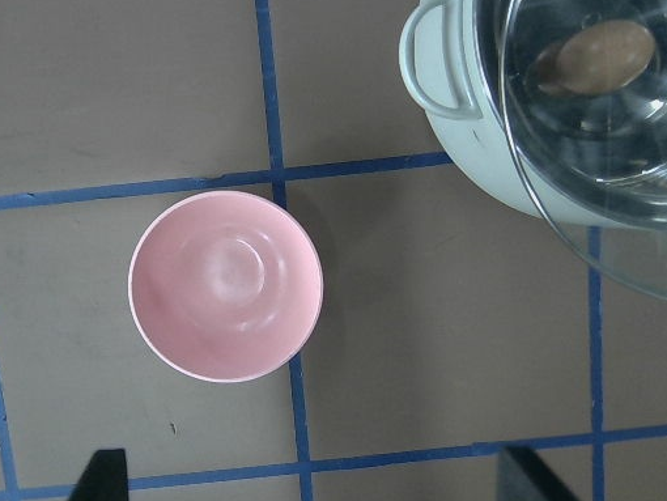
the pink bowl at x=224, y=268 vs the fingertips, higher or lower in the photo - Higher.
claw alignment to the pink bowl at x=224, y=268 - 0.041 m to the left, 0.007 m up.
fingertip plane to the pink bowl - 0.301 m.
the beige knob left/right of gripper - Right.
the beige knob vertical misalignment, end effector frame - 0.152 m up.
